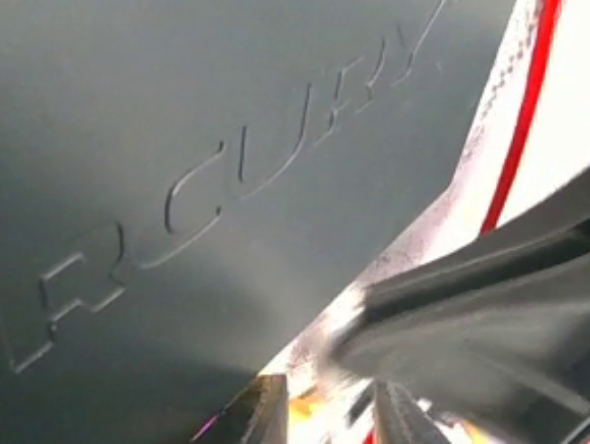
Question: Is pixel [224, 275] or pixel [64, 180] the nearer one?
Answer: pixel [64, 180]

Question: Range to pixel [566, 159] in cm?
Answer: 45 centimeters

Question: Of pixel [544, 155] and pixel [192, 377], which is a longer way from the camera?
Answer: pixel [544, 155]

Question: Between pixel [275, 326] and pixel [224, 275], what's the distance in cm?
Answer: 3 centimeters

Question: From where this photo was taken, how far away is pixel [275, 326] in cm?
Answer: 13 centimeters

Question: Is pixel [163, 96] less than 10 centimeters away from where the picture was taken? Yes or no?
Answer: yes

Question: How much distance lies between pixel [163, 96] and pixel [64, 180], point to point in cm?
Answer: 1 centimeter

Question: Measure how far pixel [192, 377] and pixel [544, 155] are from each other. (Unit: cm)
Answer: 31 centimeters

